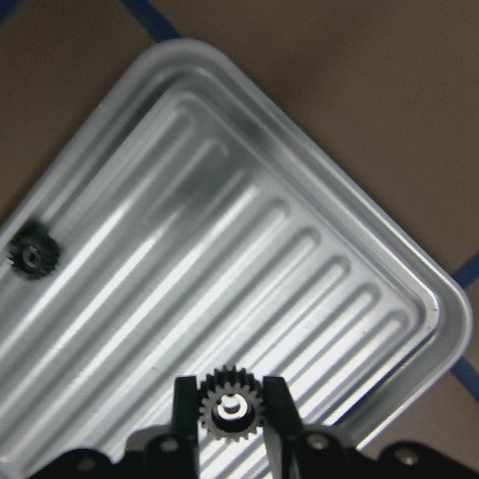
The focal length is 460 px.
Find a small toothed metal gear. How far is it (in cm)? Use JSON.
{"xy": [232, 408], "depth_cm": 14.2}
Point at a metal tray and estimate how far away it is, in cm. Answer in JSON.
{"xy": [221, 244], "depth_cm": 22.7}
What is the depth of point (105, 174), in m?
0.222
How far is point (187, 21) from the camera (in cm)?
21.1
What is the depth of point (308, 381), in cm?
23.9
